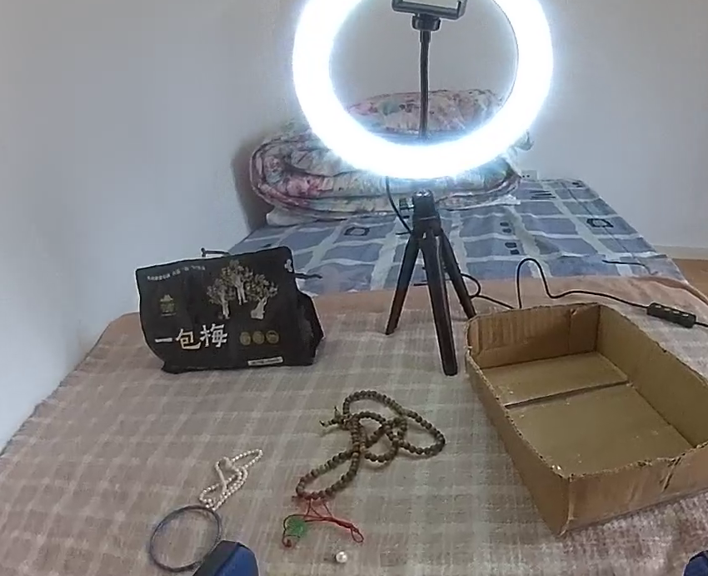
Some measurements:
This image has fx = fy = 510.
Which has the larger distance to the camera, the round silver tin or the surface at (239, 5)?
not in frame

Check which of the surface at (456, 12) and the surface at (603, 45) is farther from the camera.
the surface at (603, 45)

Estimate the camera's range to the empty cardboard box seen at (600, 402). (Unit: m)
0.443 metres

